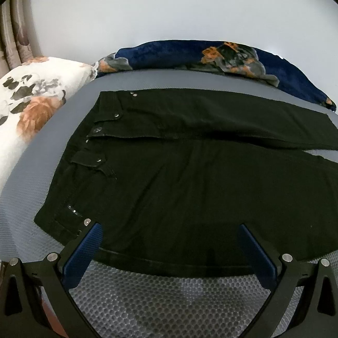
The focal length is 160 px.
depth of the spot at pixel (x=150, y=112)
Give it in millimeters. About 299 millimeters
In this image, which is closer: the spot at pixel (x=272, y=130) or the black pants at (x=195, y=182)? The black pants at (x=195, y=182)
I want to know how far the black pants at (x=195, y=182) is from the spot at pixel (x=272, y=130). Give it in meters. About 0.216 meters
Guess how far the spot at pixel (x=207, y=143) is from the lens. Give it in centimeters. About 25.1 centimeters
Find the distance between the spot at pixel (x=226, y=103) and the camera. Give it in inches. About 13.1 inches
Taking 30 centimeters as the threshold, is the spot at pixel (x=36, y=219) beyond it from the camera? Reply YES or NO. NO
